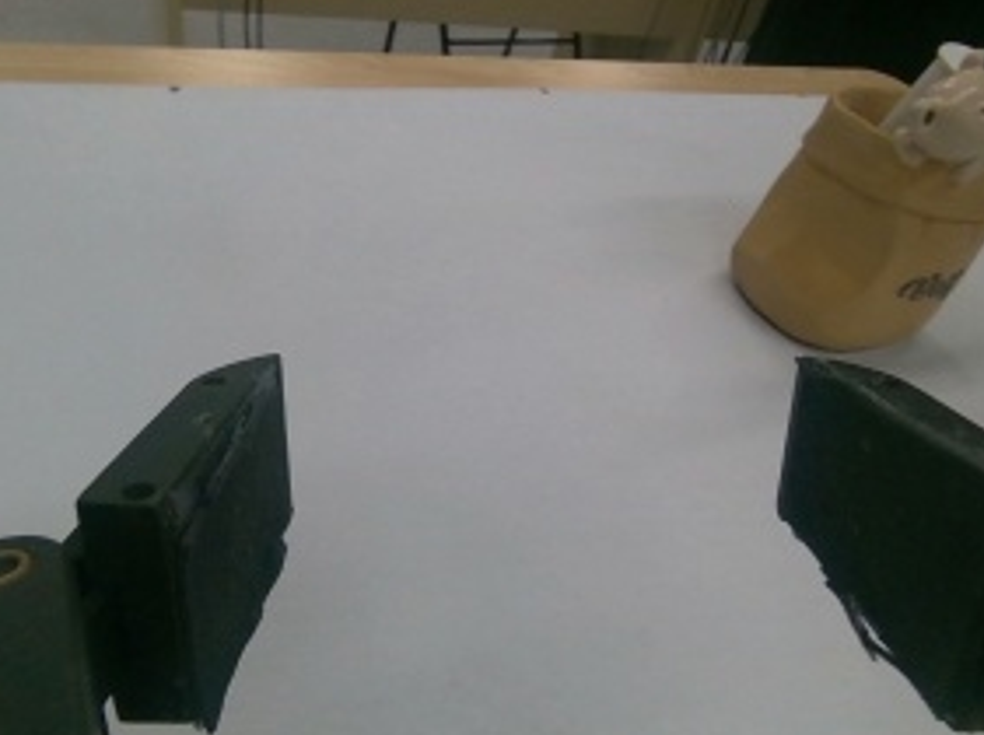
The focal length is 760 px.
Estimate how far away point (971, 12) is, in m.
1.14
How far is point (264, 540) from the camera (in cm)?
9.0
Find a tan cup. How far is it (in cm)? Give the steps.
Location: (870, 229)
Endpoints: (789, 166), (956, 275)
Size in pixels = √((956 - 789)² + (275 - 166)²) = 199 px
Real size ≈ 7.0 cm
Distance = focal length × real size / size in pixels = 760 × 7.0 / 199 = 26.7 cm
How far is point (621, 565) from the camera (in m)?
0.20
